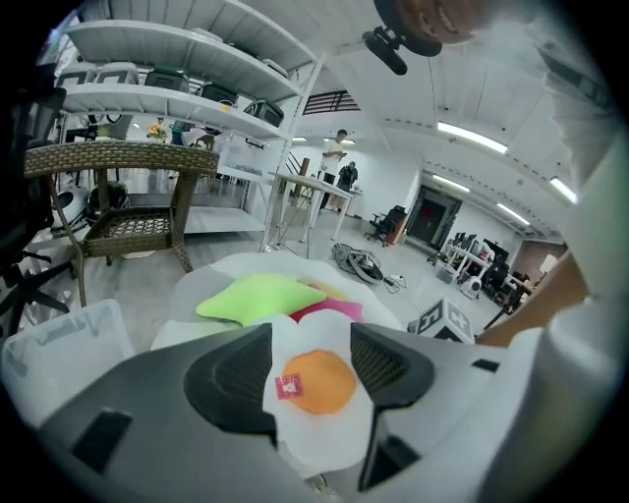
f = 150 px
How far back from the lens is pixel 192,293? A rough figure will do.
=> 41 centimetres
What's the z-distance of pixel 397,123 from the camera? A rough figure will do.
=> 251 centimetres
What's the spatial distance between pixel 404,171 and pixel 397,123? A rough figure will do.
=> 148 centimetres
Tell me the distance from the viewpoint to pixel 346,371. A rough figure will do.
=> 29 centimetres
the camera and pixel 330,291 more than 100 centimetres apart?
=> no
